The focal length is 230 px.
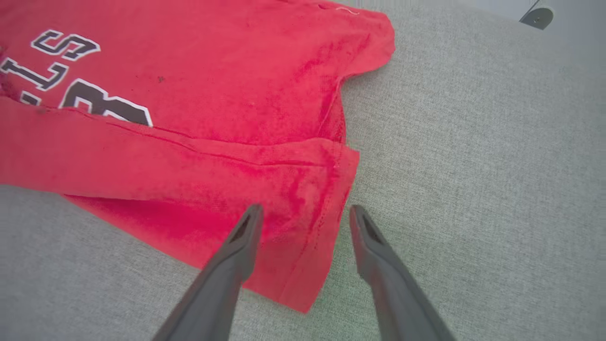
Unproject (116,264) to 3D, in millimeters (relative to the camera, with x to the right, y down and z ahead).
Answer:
(-119, 49, 146)

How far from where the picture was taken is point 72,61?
17.8cm

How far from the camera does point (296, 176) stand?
13.8 cm

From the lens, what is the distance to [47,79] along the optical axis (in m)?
0.176

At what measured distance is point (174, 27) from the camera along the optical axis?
18.7 centimetres

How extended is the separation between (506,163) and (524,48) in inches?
5.23

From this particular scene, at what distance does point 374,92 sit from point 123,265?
8.32 inches

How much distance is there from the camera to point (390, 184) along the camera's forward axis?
0.157 meters

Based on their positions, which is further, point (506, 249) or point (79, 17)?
point (79, 17)

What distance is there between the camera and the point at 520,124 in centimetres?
17.5

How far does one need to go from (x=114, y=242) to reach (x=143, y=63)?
5.30 inches

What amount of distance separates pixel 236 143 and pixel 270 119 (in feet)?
0.095

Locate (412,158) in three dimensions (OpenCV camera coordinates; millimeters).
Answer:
(77, -21, 163)

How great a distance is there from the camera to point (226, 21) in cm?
18.9

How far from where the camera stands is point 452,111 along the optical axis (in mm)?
175

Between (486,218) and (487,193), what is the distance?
0.058ft

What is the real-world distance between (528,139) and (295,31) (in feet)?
0.648

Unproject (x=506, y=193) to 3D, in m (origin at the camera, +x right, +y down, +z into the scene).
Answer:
(0.143, 0.004, 0.159)

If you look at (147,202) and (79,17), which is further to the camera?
(79,17)

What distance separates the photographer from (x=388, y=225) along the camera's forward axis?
0.151 m
